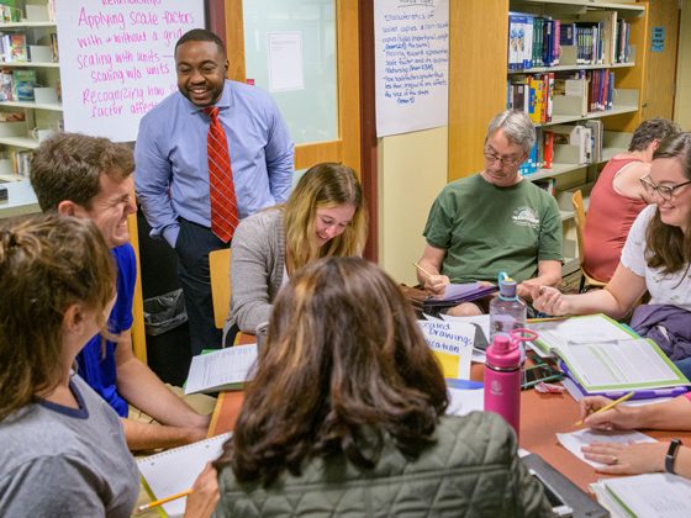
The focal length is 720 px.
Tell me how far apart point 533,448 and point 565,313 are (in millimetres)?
777

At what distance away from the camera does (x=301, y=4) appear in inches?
138

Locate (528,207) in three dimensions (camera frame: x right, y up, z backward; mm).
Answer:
(715, 200, -2825)

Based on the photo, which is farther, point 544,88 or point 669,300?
point 544,88

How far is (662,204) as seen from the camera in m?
2.06

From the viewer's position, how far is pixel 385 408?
33.4 inches

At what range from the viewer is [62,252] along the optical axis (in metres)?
1.02

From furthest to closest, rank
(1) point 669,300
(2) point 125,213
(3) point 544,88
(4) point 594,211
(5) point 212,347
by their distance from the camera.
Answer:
(3) point 544,88, (4) point 594,211, (5) point 212,347, (1) point 669,300, (2) point 125,213

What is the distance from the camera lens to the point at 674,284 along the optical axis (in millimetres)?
2081

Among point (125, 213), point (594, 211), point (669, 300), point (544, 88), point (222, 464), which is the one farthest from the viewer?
point (544, 88)

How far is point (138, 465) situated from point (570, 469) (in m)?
0.81

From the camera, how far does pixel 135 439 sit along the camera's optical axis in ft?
5.11

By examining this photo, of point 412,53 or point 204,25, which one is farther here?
point 412,53

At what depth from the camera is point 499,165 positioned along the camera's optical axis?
9.16 feet

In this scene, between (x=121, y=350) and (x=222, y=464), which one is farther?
(x=121, y=350)

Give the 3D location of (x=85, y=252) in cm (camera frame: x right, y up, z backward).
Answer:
(-38, 1, -104)

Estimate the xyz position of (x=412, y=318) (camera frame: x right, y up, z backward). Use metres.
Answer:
(0.09, -0.08, -0.95)

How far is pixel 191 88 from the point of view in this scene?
278 centimetres

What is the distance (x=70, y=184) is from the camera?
5.42 ft

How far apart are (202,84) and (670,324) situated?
6.08 ft

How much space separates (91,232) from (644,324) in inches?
62.6

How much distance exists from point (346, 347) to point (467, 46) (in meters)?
3.55

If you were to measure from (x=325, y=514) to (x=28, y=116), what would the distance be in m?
2.78
